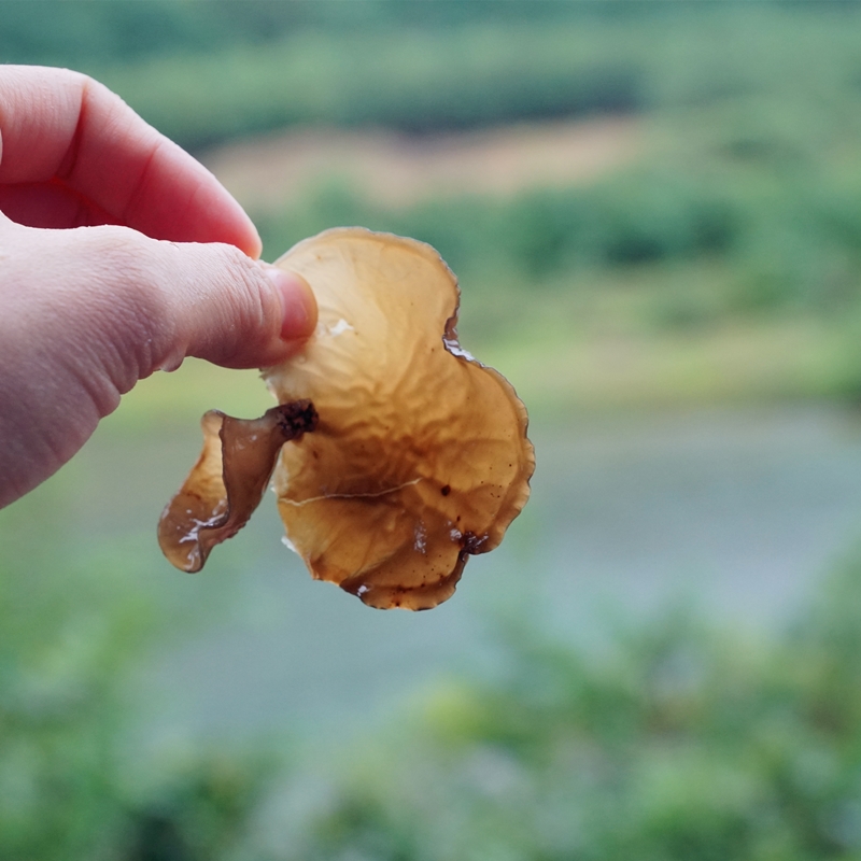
So how far away from us is the wood ear mushroom in this picture?
27 centimeters
So how far away from us is the point at (43,113) in this picture?
30 centimeters
So how far away from us is the point at (380,474) in this picture?
27 centimeters
So how far away from us is the point at (319,417) in this picture?
27 centimeters
So how far away from us is the point at (189,226) in this picture?
32 centimeters
How far off is the point at (189,226) from the wood ear mushroom located at (379,432)?
8 centimeters
